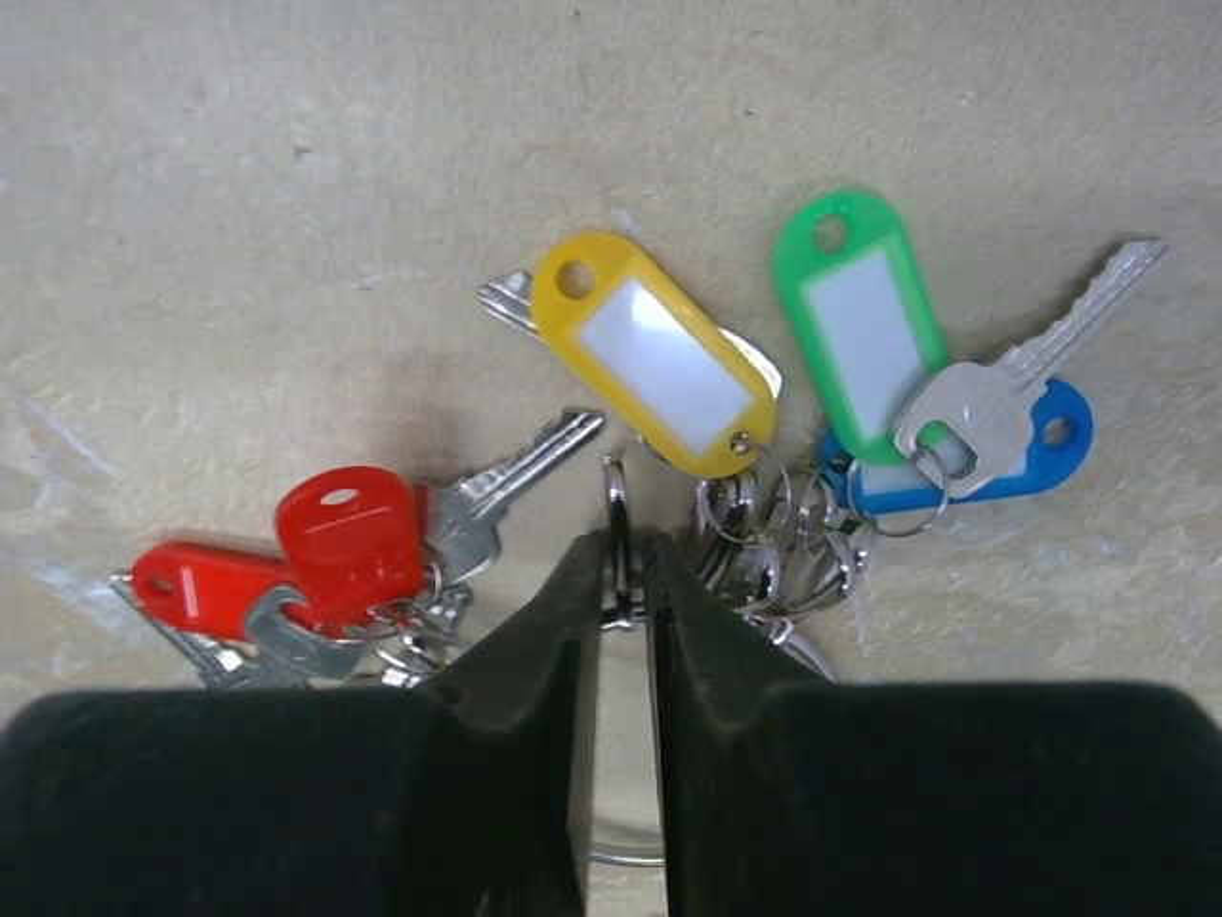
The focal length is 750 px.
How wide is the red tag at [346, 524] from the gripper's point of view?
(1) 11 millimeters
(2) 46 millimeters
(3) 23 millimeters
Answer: (3) 23 millimeters
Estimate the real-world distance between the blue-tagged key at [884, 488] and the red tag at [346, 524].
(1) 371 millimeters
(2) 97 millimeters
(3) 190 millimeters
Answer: (2) 97 millimeters
